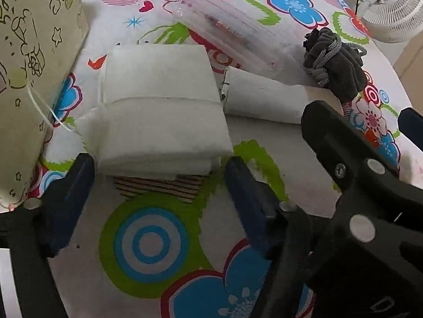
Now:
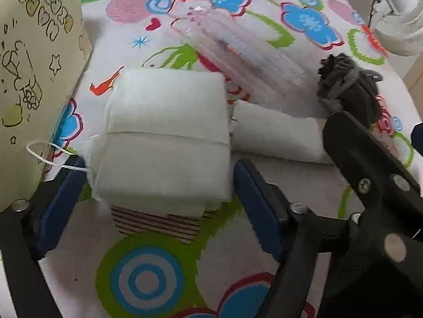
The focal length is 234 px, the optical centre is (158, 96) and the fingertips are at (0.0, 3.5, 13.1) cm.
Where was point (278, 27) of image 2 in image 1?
[265, 8]
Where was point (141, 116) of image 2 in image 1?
[139, 83]
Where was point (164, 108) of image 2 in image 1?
[160, 75]
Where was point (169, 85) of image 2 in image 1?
[164, 56]
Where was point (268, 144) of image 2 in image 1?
[260, 108]
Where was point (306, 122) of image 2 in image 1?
[294, 89]
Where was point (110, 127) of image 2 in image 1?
[110, 96]
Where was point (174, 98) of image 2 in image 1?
[169, 66]
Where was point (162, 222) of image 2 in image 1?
[162, 182]
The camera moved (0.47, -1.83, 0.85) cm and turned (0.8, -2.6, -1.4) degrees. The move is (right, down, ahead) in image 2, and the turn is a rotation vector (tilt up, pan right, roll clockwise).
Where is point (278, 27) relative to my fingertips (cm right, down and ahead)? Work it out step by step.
In image 1: (265, 8)
Lens distortion: too large to triangulate
Depth ~ 20.8 cm
Right of the camera ~ 12.2 cm
Down from the camera ~ -7.0 cm
From the fingertips = (right, down, depth) - fingertips = (12.2, -7.0, 20.8) - (0.0, 3.5, 13.1) = (12.2, -10.5, 7.7) cm
Between the fingers? no
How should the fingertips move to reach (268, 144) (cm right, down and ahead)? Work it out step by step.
In image 1: (260, 108)
Lens distortion: too large to triangulate
Depth ~ 12.4 cm
Right of the camera ~ 6.4 cm
Down from the camera ~ 2.8 cm
From the fingertips = (right, down, depth) - fingertips = (6.4, 2.8, 12.4) - (0.0, 3.5, 13.1) = (6.4, -0.7, -0.7) cm
Between the fingers? no
